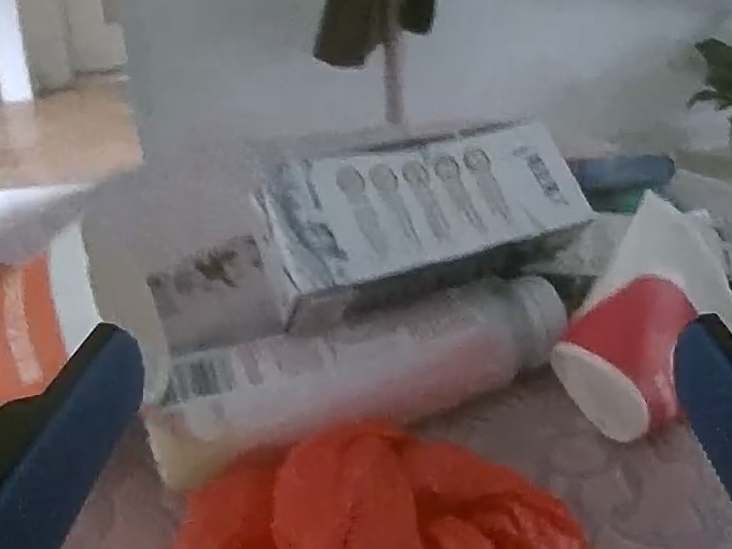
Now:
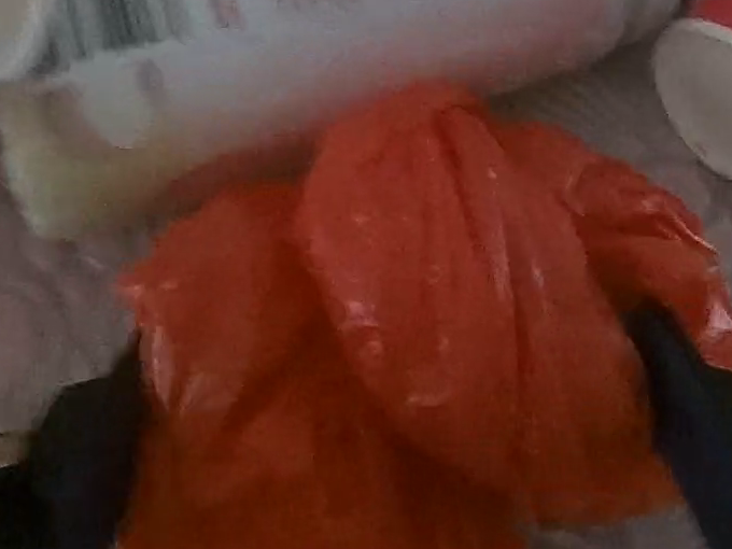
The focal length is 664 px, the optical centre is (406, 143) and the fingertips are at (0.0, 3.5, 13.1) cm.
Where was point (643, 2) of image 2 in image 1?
[531, 337]
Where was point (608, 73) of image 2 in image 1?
[529, 382]
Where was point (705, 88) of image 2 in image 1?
[588, 384]
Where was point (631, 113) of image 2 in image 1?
[543, 408]
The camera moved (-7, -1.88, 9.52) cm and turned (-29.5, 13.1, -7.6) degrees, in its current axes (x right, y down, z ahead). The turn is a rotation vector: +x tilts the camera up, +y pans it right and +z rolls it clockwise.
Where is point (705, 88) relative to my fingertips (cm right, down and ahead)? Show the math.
Match in image 1: (588, 384)
Lens distortion: significant, but it mostly cancels in the depth
Without the rotation = (588, 384) rotated by (29.5, -13.1, 7.6) degrees = (416, 39)
Shift in x = 416 − 705 = -289 px
Pixels from centre = 416 − 406 = 10 px
Depth = (focal length × move right − pixels from centre × move ahead) ÷ shift = (664 × (-7) − 10 × 9.52) ÷ (-289) = (-4648 − 95.2) ÷ (-289) = -4743.2 ÷ (-289) = 16.4 cm
Right of the camera ≈ 8.0 cm
Down from the camera ≈ -1.5 cm
From the fingertips = (right, down, depth) − fingertips = (8.0, -1.5, 16.4) − (0.0, 3.5, 13.1) = (8.0, -5.0, 3.3) cm
Is that point where the fingertips would close? no
